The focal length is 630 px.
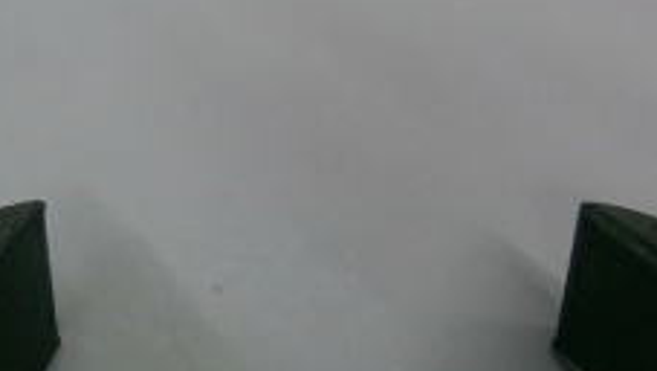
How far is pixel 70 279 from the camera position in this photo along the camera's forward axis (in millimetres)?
100

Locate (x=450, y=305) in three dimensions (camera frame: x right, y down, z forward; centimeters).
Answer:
(2.0, 2.0, 10.6)

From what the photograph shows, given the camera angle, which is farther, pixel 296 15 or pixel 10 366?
pixel 296 15

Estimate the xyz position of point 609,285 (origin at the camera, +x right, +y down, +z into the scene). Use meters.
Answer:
(0.034, 0.012, 0.081)

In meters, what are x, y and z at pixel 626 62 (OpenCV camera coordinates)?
(0.060, -0.025, 0.135)

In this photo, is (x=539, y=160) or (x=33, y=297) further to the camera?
(x=539, y=160)

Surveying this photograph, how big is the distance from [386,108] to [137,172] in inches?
1.92

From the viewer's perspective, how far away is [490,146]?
0.400 feet

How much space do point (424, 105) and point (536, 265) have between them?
36mm

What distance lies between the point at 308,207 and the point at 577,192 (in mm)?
49

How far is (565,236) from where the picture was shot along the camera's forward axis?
114 mm

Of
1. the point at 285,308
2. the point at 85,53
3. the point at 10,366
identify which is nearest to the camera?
the point at 10,366

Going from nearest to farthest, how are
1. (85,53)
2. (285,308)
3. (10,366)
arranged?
1. (10,366)
2. (285,308)
3. (85,53)

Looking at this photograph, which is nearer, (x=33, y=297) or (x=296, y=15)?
(x=33, y=297)

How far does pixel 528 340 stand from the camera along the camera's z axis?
105 millimetres

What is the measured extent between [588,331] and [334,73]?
66mm

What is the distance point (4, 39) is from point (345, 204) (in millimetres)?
78

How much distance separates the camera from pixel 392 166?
4.63 inches

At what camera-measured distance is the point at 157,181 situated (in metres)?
0.11

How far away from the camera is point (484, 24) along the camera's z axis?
137 mm

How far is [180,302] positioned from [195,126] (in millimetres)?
35

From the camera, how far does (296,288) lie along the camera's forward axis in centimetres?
10.4

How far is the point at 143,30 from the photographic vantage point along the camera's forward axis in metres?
0.13
